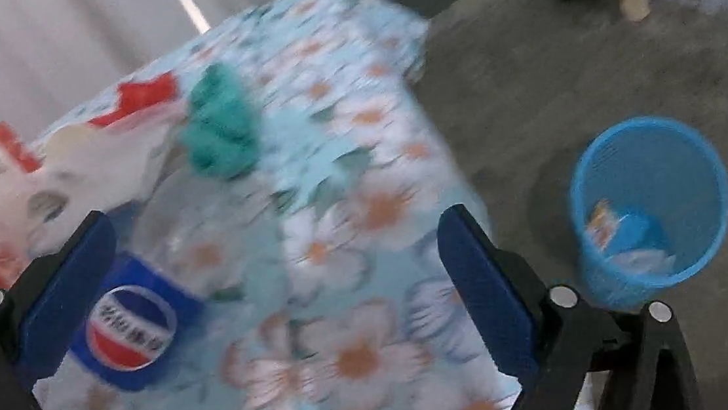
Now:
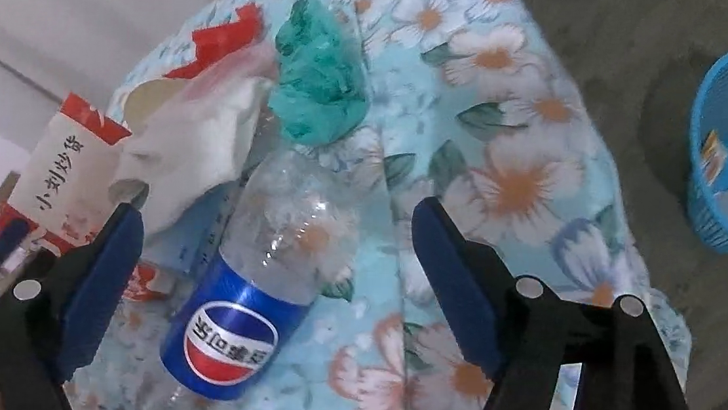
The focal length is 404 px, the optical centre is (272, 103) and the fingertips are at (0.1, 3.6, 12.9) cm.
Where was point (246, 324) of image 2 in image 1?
[148, 309]
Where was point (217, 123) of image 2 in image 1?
[133, 154]
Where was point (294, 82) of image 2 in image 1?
[205, 120]
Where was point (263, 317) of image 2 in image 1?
[164, 306]
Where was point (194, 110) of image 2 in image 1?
[114, 143]
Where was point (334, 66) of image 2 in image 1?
[238, 115]
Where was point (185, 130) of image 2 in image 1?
[105, 158]
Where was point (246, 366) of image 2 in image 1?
[146, 354]
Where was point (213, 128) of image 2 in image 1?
[129, 158]
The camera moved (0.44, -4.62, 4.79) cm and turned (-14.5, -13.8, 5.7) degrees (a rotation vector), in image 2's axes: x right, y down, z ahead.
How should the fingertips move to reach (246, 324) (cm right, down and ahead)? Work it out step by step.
Match in image 1: (148, 309)
Lens distortion: large, but it mostly cancels out here
Corrected for the turn = (148, 309) rotated by (14.5, 13.8, -5.7) degrees = (269, 193)
Shift in y = 193 - 324 = -131 px
Pixels from centre = 193 - 103 = 90 px
Depth = (focal length × move down - pixels from centre × move ahead) / shift = (404 × (-4.62) - 90 × 4.79) / (-131) = (-1866.48 - 431.1) / (-131) = -2297.58 / (-131) = 17.5 cm
Right of the camera ≈ -1.3 cm
Down from the camera ≈ 10.7 cm
Offset = (right, down, depth) - fingertips = (-1.3, 10.7, 17.5) - (0.1, 3.6, 12.9) = (-1.4, 7.1, 4.6) cm
Between the fingers? no
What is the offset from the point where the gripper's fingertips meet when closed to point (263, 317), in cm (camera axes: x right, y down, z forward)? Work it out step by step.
Match in image 1: (164, 306)
Lens distortion: large, but it mostly cancels out here
Corrected for the turn = (164, 306) rotated by (14.5, 13.8, -5.7) degrees = (282, 190)
Shift in y = 190 - 317 = -127 px
Pixels from centre = 190 - 103 = 87 px
Depth = (focal length × move down - pixels from centre × move ahead) / shift = (404 × (-4.62) - 87 × 4.79) / (-127) = (-1866.48 - 416.73) / (-127) = -2283.21 / (-127) = 18.0 cm
Right of the camera ≈ -0.4 cm
Down from the camera ≈ 10.6 cm
Offset = (right, down, depth) - fingertips = (-0.4, 10.6, 18.0) - (0.1, 3.6, 12.9) = (-0.5, 7.0, 5.1) cm
Between the fingers? no
